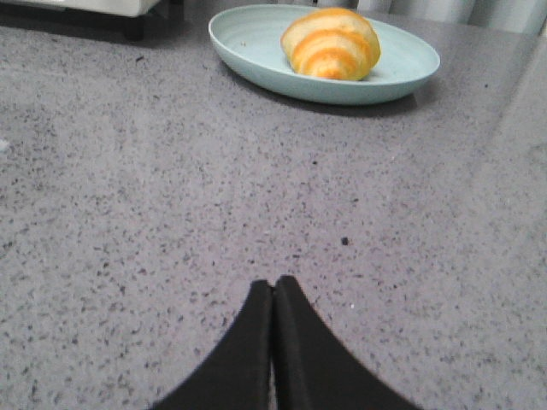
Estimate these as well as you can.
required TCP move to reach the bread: Right 1.8 inches / up 2.6 inches / forward 9.7 inches
